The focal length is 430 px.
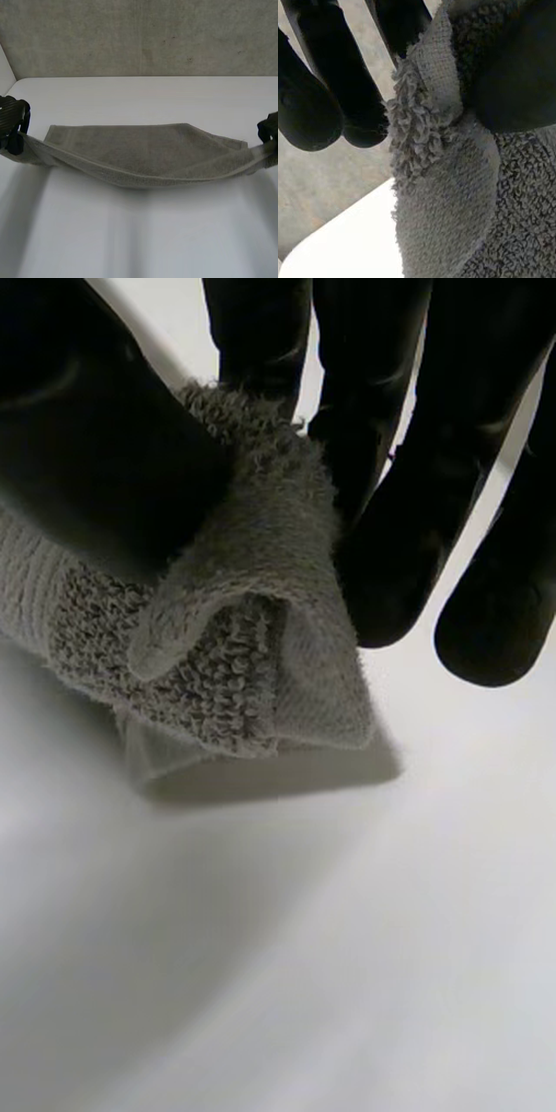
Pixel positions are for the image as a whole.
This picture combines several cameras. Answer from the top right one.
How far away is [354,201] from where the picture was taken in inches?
29.24

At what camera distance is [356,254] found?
22.89 inches

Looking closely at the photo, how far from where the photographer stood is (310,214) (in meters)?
0.737

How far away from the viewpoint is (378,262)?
0.529m

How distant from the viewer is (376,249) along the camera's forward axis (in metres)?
0.559
